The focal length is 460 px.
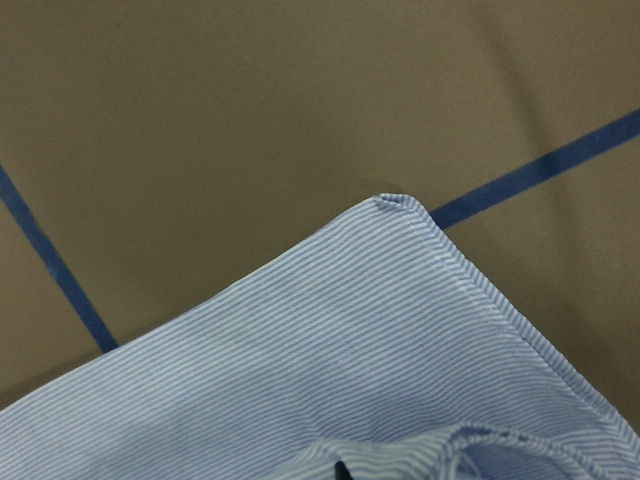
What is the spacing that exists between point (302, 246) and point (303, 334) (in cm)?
4.0

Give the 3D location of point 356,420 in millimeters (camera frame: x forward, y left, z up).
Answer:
(210, -16, -83)

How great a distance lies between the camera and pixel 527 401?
19.6cm

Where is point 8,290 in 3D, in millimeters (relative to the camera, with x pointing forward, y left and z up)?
(224, 152, -25)

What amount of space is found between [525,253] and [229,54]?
0.148 m

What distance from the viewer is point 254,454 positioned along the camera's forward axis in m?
0.221

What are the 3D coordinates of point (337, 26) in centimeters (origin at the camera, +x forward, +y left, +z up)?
(18.3, -0.6, 8.4)

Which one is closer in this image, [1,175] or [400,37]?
[400,37]

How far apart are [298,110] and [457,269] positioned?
0.093 m

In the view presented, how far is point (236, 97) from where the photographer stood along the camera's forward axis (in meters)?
0.193

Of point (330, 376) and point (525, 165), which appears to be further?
point (330, 376)

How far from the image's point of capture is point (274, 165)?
197mm

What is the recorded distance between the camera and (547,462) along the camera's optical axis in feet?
0.622

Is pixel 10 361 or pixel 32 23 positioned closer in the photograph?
pixel 32 23

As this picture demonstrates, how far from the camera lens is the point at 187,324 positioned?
0.701 feet

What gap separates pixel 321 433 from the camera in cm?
21.4

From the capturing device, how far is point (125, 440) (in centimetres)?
22.8

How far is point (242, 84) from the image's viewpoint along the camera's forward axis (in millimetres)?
191

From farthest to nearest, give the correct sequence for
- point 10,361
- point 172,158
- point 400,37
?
1. point 10,361
2. point 172,158
3. point 400,37

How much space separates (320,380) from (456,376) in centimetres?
6.0

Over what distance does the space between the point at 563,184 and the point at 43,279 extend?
236 mm

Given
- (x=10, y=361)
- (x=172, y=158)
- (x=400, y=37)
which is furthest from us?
(x=10, y=361)

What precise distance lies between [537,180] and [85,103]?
0.634 ft
